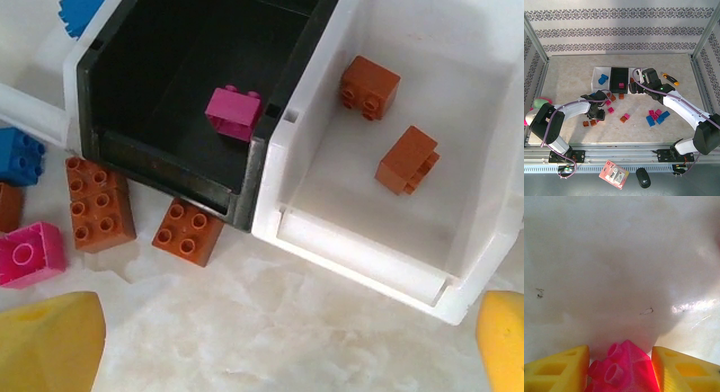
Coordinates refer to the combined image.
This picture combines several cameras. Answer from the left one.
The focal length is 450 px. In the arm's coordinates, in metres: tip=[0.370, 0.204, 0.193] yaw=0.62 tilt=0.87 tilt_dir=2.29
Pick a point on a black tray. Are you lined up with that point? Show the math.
Black tray: pixel (210, 7)
Where the gripper would land if lowered straight down: (325, 331)
Offset right in the picture: about -0.080 m
Offset up in the picture: about 0.230 m
Picture right, in the arm's axes = (cos(yaw), sin(yaw)) = (cos(0.62), sin(0.62)) = (0.814, 0.581)
Picture up, in the arm's axes = (-sin(yaw), cos(yaw)) = (-0.581, 0.814)
Move = offset right * picture right + offset up * picture up = -0.080 * (0.814, 0.581) + 0.230 * (-0.581, 0.814) = (-0.199, 0.141) m
Target = tip + move = (0.370, 0.204) + (-0.199, 0.141) = (0.171, 0.345) m
Distance to move = sqrt((-0.199)^2 + 0.141^2) = 0.244 m
Lined up (within 0.02 m)? 0.244 >= 0.02, so no
